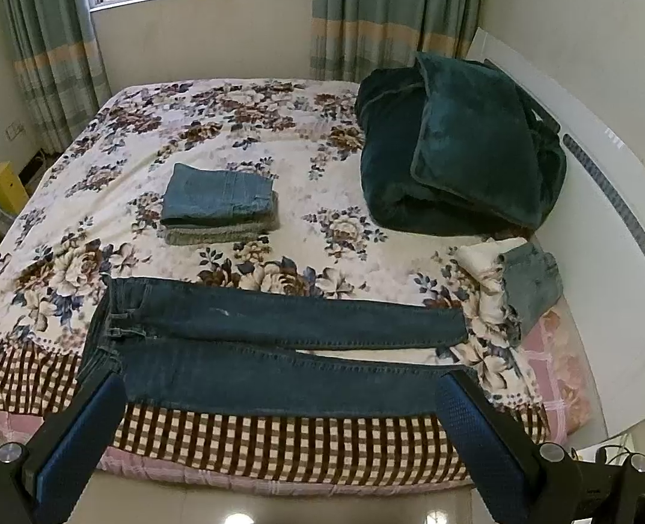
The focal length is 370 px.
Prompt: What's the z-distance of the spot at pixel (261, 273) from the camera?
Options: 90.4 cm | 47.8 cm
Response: 90.4 cm

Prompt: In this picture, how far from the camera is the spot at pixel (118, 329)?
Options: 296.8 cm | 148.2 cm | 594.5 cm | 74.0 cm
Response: 74.0 cm

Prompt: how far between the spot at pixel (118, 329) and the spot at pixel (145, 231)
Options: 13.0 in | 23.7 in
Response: 13.0 in

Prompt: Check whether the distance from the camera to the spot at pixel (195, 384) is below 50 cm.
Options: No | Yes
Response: No

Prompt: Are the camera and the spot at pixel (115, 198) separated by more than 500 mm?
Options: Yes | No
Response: Yes

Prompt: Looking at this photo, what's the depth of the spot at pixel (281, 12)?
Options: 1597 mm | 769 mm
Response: 1597 mm

